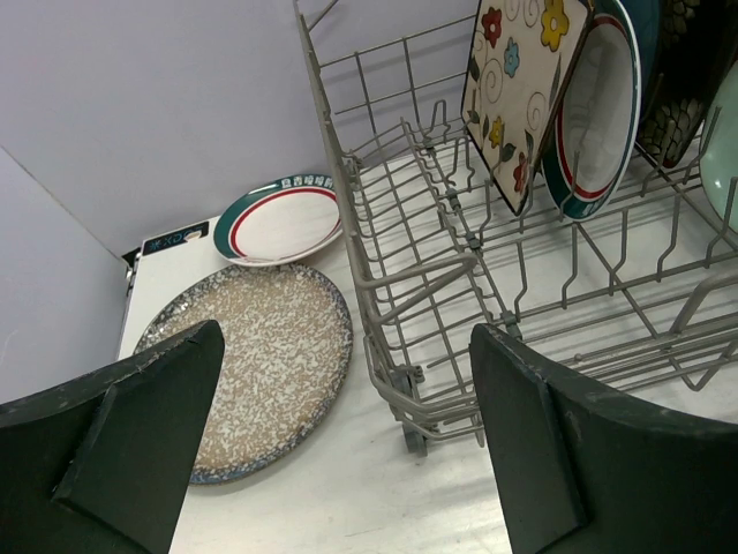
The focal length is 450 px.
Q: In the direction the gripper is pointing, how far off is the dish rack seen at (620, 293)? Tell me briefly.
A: Still 7.6 inches.
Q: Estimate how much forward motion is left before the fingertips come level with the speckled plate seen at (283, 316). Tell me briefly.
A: Around 8.8 inches forward.
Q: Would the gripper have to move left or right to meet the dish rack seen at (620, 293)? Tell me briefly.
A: The answer is right.
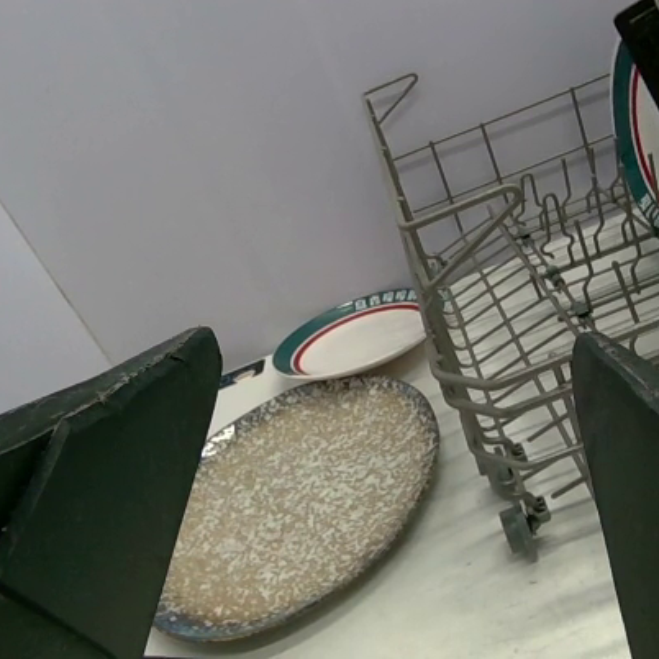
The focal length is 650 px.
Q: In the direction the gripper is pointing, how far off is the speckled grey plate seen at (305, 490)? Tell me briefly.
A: Still 4.5 inches.
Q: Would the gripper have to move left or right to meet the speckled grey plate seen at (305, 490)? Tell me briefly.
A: The answer is left.
